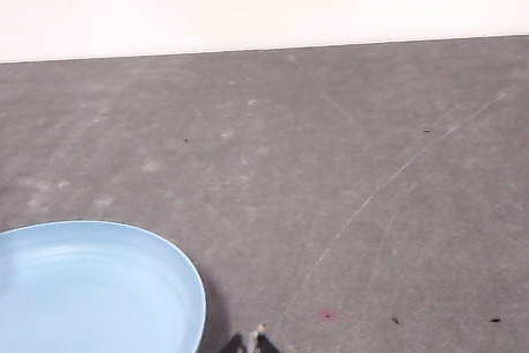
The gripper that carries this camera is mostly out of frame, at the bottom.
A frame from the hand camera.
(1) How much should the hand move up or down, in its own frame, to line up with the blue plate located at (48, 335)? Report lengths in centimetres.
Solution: 8.3 centimetres down.
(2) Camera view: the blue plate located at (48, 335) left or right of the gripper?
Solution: Left.
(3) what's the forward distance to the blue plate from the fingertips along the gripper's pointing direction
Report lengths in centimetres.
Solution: 14.7 centimetres.
